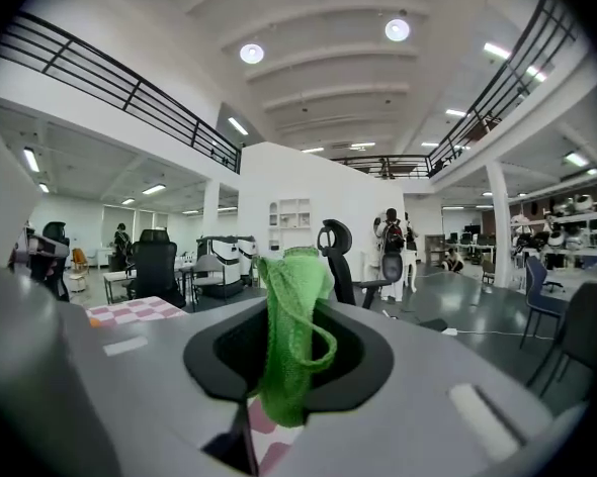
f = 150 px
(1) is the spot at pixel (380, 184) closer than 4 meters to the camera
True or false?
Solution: true
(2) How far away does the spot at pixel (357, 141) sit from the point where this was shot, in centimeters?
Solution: 668.2 centimeters
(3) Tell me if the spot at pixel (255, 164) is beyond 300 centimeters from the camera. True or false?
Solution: true
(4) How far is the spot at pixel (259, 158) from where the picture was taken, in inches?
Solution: 142.5 inches
